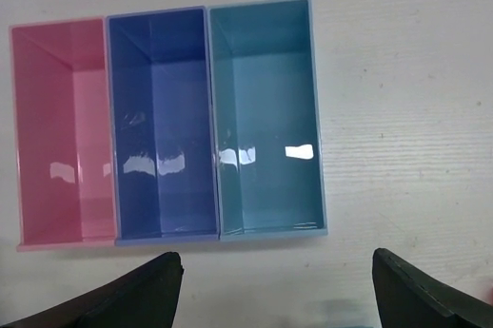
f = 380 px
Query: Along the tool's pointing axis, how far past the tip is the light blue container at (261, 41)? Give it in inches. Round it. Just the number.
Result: 9
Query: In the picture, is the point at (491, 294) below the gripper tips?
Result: yes
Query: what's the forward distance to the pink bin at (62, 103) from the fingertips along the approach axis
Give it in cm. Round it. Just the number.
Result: 20
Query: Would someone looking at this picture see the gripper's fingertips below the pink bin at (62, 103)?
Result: yes
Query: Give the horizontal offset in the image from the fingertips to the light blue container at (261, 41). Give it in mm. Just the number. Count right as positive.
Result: -17
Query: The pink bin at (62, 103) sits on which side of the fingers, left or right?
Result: left
